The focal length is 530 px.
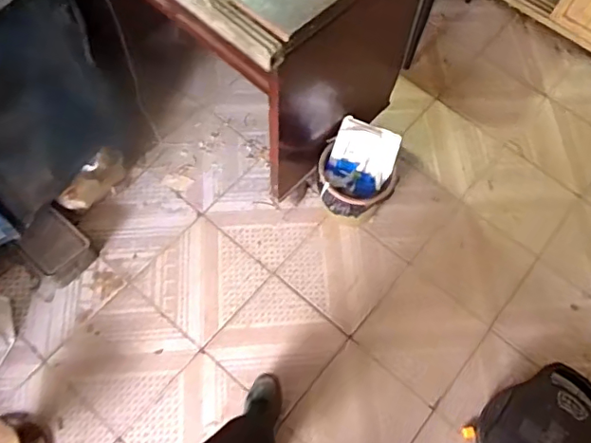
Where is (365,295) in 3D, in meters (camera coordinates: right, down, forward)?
(0.211, 0.221, 1.607)

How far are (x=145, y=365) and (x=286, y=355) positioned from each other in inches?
15.47

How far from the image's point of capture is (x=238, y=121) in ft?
5.952

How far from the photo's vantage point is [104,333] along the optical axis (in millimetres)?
1540

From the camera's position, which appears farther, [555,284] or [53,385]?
[555,284]

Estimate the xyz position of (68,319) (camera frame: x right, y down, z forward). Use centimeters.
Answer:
(-64.6, 27.7, 155.2)

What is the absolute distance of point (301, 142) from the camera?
1488mm

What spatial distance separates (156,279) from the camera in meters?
1.613

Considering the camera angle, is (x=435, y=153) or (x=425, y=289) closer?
(x=425, y=289)

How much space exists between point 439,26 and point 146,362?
63.36 inches

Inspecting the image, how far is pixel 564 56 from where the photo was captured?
200.0cm

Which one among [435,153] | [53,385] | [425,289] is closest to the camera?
[53,385]

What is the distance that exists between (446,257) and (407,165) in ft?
1.087

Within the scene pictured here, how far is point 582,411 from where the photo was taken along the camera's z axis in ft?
4.677

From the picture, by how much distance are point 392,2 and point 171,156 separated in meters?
0.845

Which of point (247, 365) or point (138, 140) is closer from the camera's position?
point (247, 365)

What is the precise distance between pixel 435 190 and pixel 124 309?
1.039m

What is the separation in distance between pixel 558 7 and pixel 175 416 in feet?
6.381

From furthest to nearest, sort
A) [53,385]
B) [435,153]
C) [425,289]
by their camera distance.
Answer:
1. [435,153]
2. [425,289]
3. [53,385]

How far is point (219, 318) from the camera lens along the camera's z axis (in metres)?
1.572

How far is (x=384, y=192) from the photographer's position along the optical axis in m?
1.534

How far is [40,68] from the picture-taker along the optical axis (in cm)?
118.6

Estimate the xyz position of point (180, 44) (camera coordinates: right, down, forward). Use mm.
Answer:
(-387, -600, 1793)
